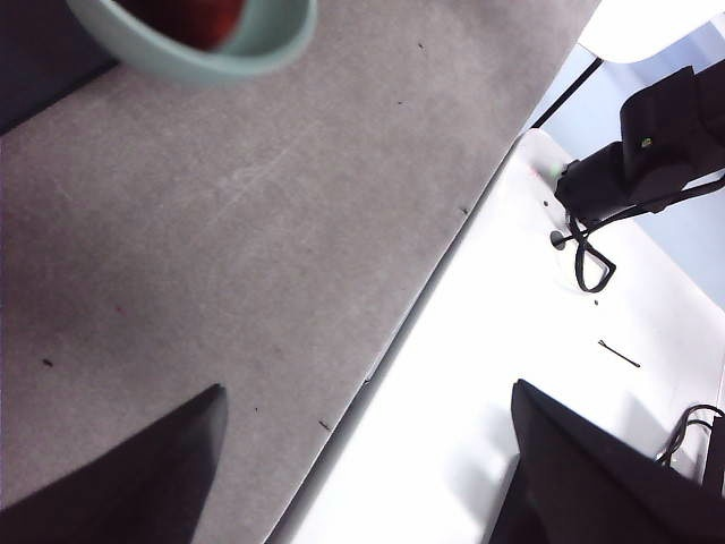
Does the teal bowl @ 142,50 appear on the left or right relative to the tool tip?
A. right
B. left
B. left
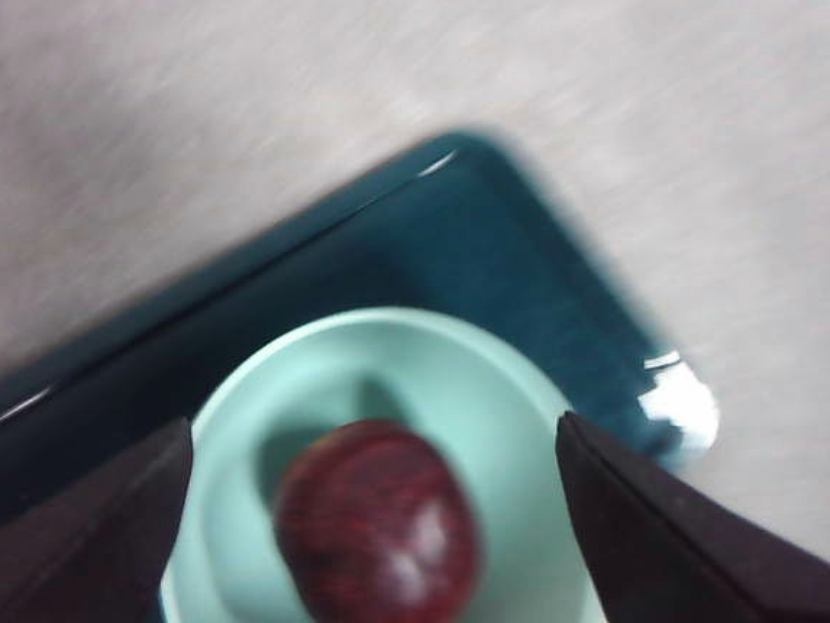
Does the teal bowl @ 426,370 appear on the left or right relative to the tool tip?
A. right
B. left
A. right
